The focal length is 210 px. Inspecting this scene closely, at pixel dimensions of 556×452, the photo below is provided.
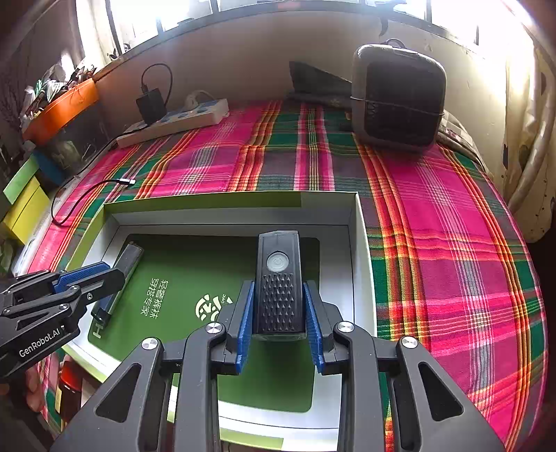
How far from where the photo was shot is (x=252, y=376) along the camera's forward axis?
0.10 m

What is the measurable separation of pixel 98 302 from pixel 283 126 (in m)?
0.31

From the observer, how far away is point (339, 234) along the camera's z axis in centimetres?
15.3

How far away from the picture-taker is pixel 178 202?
0.517 feet

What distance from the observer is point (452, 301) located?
0.369ft

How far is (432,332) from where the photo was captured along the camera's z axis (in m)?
0.10

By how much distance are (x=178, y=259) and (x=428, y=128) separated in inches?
11.75

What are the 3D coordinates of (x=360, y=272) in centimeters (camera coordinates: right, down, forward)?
(4.9, 2.3, 11.7)

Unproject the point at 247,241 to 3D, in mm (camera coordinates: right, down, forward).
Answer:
(-22, 6, 162)

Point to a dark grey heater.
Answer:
[398, 97]

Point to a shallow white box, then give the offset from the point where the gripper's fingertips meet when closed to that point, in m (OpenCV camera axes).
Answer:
(354, 223), offset (0.050, -0.043, 0.004)

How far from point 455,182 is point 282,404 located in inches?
11.15

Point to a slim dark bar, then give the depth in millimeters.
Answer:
(127,261), 151 millimeters

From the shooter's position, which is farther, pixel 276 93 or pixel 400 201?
pixel 276 93

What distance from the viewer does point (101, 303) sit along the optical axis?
124mm

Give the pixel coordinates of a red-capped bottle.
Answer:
[68, 389]

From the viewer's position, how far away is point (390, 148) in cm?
22.6

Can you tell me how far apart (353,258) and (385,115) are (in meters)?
0.18

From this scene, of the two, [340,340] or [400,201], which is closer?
[340,340]

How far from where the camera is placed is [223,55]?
0.993ft

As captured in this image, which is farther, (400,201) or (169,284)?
(400,201)
